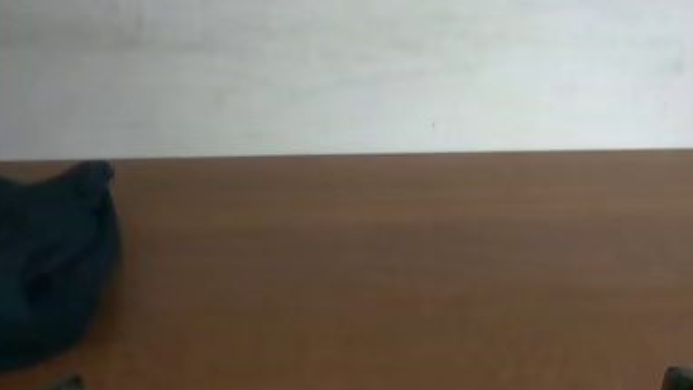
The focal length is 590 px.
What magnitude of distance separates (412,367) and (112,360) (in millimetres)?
184

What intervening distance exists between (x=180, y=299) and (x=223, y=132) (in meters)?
0.248

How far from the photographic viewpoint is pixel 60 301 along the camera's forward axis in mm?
354

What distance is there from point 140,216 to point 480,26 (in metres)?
0.374

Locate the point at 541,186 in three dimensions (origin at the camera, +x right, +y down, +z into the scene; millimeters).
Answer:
(196, -9, 575)

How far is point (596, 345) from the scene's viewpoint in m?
0.371

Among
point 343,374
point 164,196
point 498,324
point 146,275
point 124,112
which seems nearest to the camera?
point 343,374

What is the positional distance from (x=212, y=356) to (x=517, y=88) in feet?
1.397

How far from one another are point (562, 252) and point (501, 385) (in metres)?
0.166

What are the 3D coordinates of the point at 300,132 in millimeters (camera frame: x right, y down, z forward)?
(-48, -67, 628)

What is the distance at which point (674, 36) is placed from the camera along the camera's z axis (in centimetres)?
60.1

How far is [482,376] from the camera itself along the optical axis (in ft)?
1.141

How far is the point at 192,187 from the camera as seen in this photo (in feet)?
1.862

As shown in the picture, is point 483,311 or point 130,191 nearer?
point 483,311

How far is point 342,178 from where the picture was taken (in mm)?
585

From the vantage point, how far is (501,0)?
1.883 feet

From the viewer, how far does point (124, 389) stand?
342mm

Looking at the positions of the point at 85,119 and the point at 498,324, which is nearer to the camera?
the point at 498,324

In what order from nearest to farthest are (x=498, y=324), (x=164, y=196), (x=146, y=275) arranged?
(x=498, y=324)
(x=146, y=275)
(x=164, y=196)

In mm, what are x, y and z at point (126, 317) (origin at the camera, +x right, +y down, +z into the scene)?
(-147, 82, 400)

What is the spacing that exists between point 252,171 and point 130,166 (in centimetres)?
12.7

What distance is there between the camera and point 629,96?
63.0 cm
